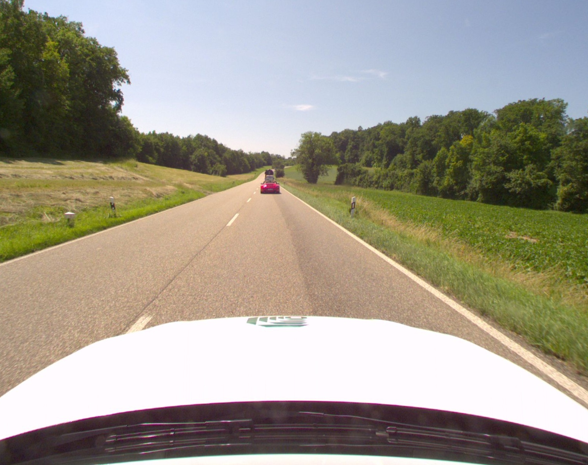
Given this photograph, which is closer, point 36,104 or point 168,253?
point 168,253

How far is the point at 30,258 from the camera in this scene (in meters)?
7.25

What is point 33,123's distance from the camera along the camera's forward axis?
41.7 m

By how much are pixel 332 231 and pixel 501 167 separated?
75.8 m

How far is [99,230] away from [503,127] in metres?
88.2

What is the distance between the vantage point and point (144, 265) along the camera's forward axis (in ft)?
21.6

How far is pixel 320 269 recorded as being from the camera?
632cm

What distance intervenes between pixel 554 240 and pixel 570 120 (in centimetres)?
5418

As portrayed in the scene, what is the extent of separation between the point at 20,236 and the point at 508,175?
81.7m

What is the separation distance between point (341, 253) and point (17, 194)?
43.4 ft

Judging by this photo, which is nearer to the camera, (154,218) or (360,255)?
(360,255)

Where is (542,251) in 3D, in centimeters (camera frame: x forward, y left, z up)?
(1789, -1114, -72)

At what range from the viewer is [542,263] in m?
14.9

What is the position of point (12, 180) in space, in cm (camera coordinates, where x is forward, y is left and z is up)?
(1704, 1378, 247)

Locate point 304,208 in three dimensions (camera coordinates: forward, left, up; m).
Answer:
(18.99, -0.45, 1.29)

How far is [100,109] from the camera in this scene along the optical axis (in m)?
65.4

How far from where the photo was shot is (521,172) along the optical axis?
70.0 meters

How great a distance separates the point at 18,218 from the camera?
1182 centimetres

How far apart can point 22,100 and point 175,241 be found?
42808 mm

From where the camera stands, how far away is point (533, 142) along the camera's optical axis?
7465 cm

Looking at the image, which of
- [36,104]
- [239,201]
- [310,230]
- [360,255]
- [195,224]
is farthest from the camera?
[36,104]

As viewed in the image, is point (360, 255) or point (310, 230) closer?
point (360, 255)

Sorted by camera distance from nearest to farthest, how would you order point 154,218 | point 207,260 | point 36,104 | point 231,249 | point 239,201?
point 207,260, point 231,249, point 154,218, point 239,201, point 36,104
